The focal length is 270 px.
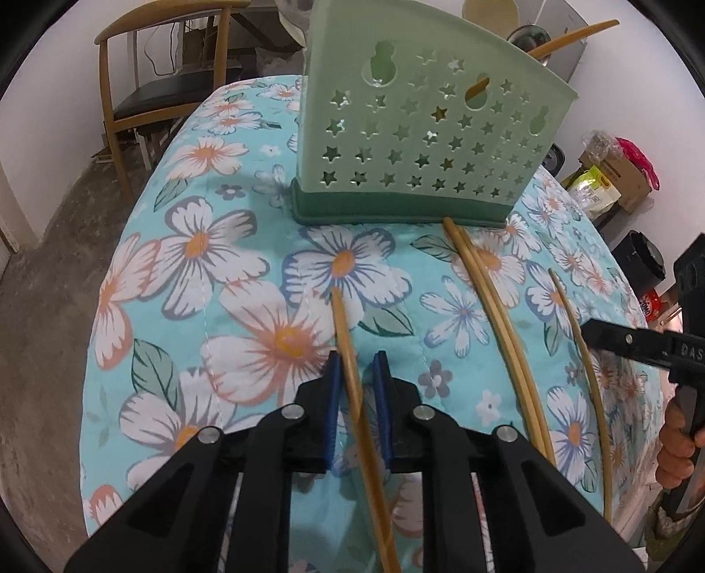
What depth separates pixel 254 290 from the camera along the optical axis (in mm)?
120

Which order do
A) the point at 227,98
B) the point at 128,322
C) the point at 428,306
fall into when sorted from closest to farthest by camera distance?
1. the point at 128,322
2. the point at 428,306
3. the point at 227,98

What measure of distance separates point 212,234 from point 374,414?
11.9cm

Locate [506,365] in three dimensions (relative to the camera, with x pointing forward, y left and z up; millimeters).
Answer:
(130, -86, -38)

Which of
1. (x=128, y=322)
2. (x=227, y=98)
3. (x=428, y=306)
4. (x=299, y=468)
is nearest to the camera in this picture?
(x=299, y=468)

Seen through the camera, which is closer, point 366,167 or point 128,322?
point 128,322

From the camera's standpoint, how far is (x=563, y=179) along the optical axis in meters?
1.524

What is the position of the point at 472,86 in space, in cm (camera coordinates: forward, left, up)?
(10.2, -6.4, 11.4)

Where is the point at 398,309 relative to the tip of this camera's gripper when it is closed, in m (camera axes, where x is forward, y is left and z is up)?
(0.006, -0.023, 0.028)

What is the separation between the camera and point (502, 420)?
113mm

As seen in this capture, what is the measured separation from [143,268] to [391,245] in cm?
14.1

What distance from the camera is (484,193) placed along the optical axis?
0.176m

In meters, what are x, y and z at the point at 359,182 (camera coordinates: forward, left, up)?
(0.151, -0.004, 0.068)

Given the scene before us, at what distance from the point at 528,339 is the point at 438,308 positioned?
67mm

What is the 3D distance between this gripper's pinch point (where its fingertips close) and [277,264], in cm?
6.3

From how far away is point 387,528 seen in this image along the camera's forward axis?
0.078 m

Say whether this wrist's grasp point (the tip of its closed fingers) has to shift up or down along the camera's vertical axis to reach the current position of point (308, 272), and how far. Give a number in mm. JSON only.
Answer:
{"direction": "up", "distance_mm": 47}

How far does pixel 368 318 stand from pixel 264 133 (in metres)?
0.191

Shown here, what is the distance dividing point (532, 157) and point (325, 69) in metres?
0.158

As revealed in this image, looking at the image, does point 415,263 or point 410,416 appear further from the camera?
point 415,263

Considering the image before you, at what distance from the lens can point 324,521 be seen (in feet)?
0.254

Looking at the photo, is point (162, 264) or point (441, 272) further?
point (441, 272)

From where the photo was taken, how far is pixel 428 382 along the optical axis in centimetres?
11.8

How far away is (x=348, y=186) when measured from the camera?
0.496 ft

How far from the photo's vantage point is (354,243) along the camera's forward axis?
0.155 metres

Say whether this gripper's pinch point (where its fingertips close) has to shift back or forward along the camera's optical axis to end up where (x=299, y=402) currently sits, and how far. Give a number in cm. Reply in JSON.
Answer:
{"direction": "back", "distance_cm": 4.5}

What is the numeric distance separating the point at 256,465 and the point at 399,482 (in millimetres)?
67
